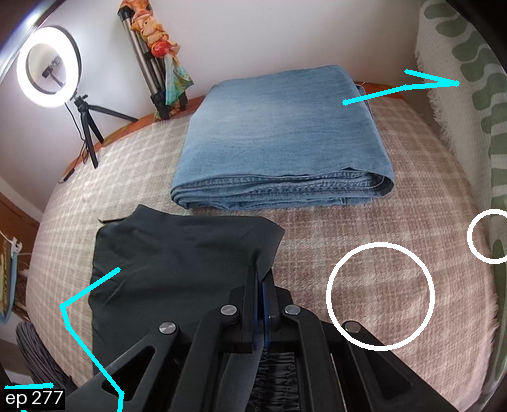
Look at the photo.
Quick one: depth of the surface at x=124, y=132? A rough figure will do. Approx. 40 cm
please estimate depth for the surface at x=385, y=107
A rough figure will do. Approx. 25 cm
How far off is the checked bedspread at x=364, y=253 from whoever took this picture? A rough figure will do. Approx. 16 cm
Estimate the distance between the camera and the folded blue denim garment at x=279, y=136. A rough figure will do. Approx. 20 cm
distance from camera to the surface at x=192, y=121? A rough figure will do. Approx. 24 cm
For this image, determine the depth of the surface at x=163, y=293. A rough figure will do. Approx. 16 cm
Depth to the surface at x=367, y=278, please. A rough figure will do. Approx. 15 cm
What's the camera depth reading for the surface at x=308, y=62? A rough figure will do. Approx. 30 cm
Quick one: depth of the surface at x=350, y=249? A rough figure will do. Approx. 16 cm
